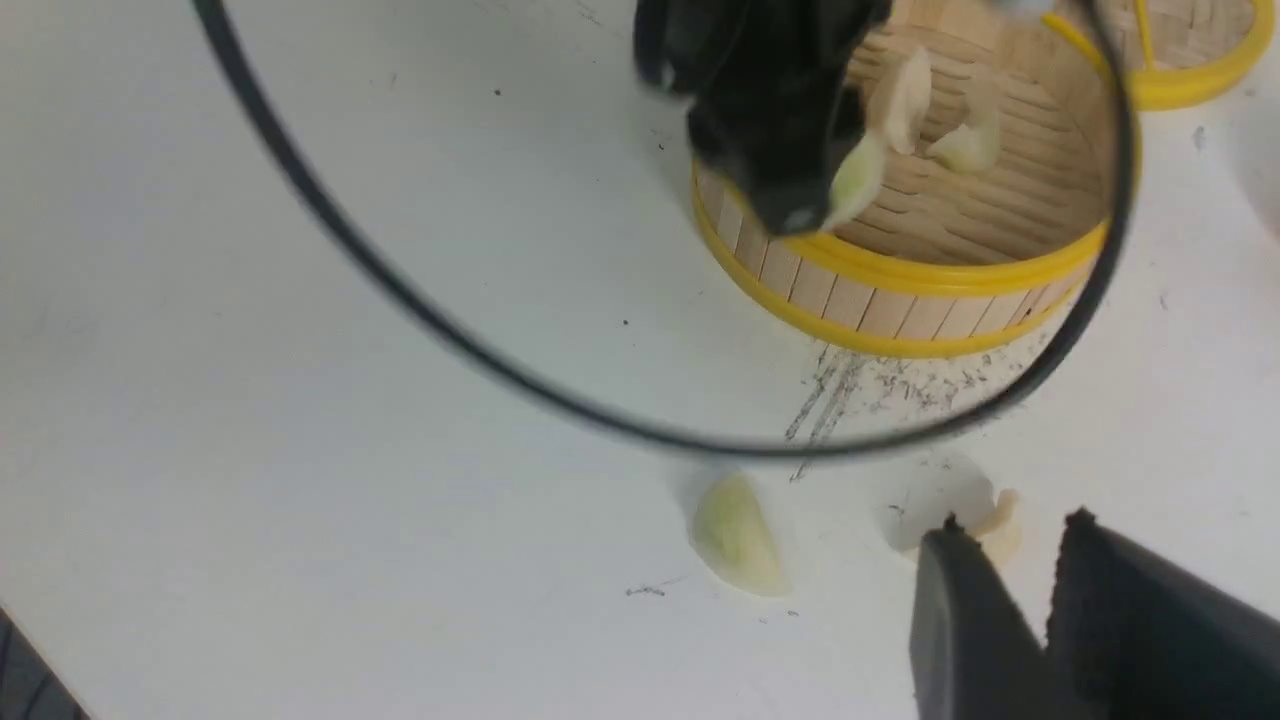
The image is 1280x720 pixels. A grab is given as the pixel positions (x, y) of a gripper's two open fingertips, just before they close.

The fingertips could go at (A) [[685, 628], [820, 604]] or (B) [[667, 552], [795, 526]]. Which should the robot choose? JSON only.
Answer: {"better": "B", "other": "misses"}

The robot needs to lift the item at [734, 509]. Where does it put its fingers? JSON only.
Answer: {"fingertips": [[678, 549], [782, 519]]}

